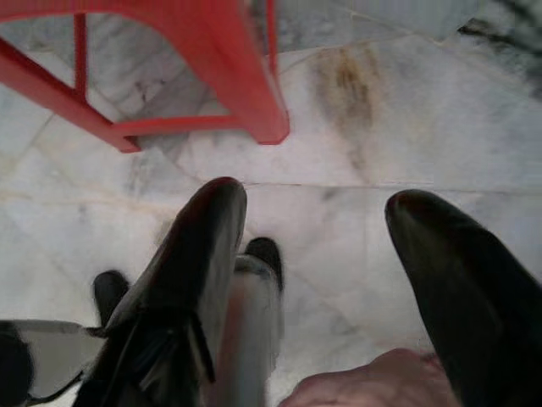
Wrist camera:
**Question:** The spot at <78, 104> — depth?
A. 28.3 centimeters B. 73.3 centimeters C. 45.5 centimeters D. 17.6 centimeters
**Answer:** C

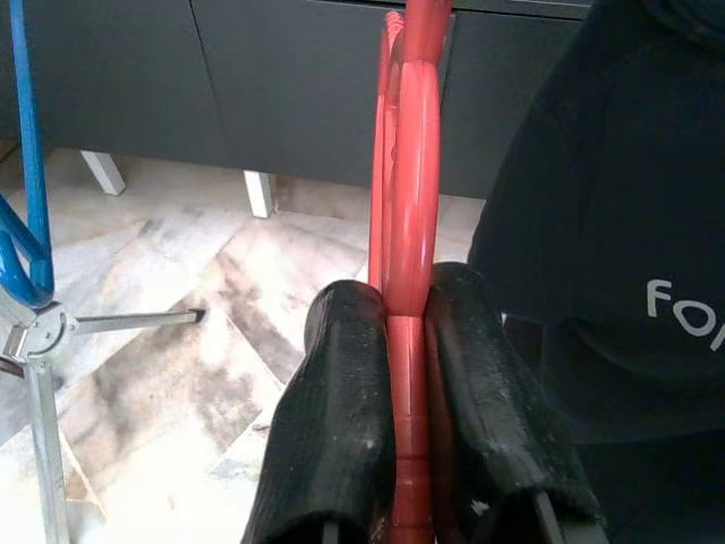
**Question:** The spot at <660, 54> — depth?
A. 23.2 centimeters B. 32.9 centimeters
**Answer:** A

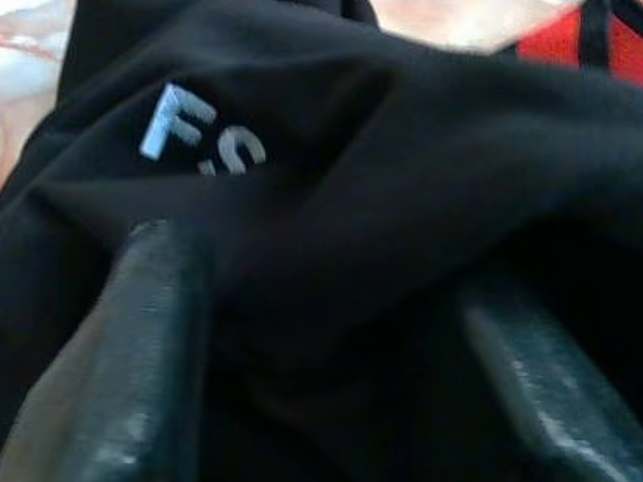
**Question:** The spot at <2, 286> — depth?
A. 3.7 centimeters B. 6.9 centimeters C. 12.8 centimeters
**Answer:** C

